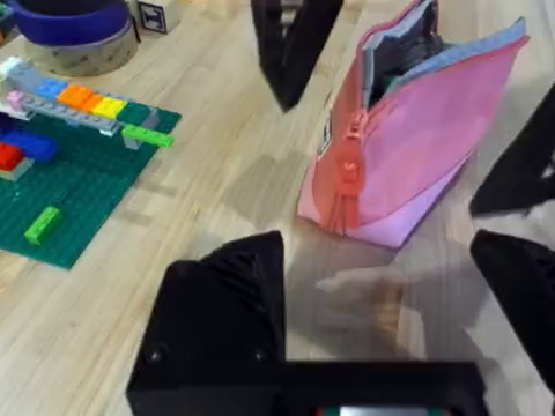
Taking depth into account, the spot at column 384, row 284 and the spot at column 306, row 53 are 0.15 metres apart.
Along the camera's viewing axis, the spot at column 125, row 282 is 0.26 metres out.
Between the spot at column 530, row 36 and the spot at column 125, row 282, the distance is 0.52 metres.
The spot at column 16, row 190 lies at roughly 0.29 metres from the camera.
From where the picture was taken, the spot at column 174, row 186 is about 0.31 metres away.
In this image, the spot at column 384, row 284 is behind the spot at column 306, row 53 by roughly 0.08 metres.
